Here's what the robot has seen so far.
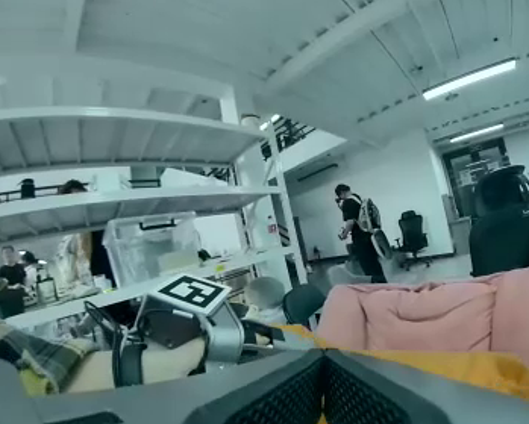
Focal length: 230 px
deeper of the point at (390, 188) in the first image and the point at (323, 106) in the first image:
the point at (390, 188) in the first image
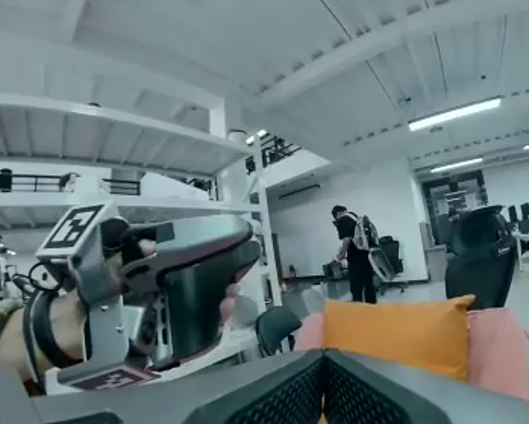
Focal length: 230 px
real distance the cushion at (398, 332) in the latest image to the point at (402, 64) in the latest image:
2.7 metres
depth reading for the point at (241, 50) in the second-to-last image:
2.1 metres
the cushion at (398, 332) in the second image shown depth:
0.4 metres
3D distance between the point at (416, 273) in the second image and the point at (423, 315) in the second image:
4.4 metres
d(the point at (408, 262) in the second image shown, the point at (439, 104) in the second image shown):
3.0 metres
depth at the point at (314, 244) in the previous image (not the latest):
5.4 metres
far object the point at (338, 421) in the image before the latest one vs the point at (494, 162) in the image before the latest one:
the point at (494, 162) in the image before the latest one
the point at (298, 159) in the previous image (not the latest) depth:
4.7 metres
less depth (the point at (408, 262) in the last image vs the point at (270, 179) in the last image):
the point at (408, 262) in the last image
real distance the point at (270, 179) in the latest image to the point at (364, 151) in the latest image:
2.0 metres
